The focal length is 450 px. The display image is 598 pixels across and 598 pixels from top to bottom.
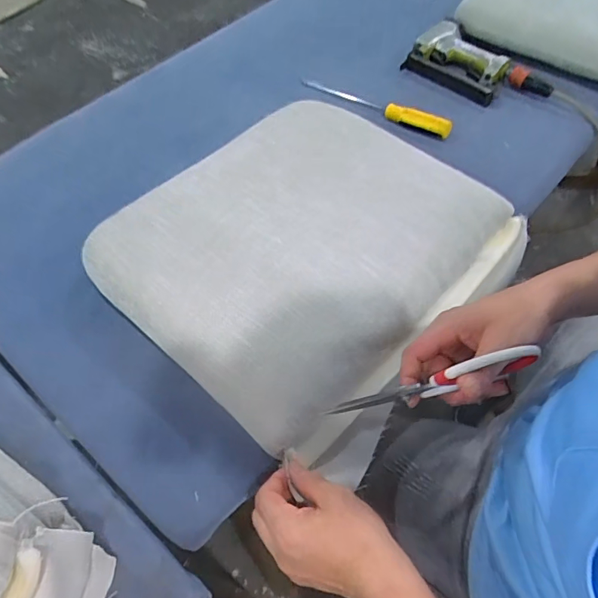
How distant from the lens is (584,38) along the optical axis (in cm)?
86.5

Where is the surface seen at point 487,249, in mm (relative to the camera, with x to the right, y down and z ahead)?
(240, -61, 586)

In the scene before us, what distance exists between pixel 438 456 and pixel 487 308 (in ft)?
0.677

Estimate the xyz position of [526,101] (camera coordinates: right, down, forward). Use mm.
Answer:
(375, -323, 780)

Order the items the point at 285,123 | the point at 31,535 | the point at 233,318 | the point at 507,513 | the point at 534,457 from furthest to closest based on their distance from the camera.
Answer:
the point at 285,123 > the point at 233,318 > the point at 507,513 > the point at 534,457 > the point at 31,535

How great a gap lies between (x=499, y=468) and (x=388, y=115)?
59.1cm

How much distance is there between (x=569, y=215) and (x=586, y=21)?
818 millimetres

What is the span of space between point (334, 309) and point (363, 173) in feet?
0.707

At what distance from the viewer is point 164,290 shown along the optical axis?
0.510m

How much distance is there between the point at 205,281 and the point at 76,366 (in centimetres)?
19.2

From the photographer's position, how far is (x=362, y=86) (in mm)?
1118

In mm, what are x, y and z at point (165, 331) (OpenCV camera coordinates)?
(-144, 36, 488)

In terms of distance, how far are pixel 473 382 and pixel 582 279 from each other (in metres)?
0.146

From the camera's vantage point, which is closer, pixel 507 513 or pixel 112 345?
pixel 507 513

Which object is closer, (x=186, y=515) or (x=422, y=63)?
(x=186, y=515)

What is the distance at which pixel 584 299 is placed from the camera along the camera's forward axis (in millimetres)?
406

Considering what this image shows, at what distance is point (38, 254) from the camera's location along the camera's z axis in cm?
64.3

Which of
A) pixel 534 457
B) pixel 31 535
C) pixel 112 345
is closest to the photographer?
pixel 31 535

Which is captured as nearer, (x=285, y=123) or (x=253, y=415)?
(x=253, y=415)

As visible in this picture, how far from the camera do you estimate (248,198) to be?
1.939ft

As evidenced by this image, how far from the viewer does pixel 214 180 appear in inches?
24.10

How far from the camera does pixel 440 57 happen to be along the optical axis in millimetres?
853

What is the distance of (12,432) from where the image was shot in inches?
17.54
